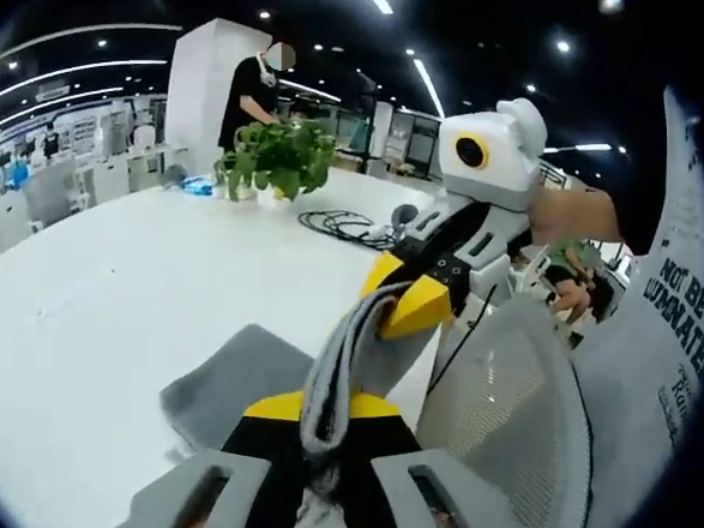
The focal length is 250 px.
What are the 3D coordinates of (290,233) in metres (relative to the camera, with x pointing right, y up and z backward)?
(-0.159, 0.081, -0.649)

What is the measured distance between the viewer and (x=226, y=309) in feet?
1.19

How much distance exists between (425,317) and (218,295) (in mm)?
358

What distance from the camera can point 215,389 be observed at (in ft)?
0.73

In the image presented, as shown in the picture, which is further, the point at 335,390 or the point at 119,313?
the point at 119,313

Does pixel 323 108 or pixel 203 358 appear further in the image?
pixel 323 108

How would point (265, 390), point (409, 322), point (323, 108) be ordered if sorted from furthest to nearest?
point (323, 108)
point (265, 390)
point (409, 322)

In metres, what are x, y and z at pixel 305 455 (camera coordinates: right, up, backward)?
(-0.013, -0.055, -0.058)

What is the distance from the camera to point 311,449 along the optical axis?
59mm

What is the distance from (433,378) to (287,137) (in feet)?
2.18

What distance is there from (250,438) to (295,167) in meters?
0.69

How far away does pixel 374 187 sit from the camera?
4.625 feet

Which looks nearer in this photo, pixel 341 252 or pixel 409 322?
pixel 409 322

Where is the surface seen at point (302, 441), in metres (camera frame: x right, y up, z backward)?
(-0.014, -0.053, -0.062)

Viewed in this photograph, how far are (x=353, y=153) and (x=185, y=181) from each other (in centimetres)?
133.4

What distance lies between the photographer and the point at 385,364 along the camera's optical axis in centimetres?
16.1

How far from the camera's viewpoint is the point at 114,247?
1.360 ft

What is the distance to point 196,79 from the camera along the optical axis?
85.35 inches

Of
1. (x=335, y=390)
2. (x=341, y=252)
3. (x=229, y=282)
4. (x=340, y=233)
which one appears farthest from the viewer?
(x=340, y=233)

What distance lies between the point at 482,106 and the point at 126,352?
6.03 metres

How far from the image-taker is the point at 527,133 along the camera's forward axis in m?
0.13

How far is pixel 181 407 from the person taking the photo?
18.5 centimetres

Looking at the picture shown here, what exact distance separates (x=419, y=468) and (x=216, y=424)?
232 mm
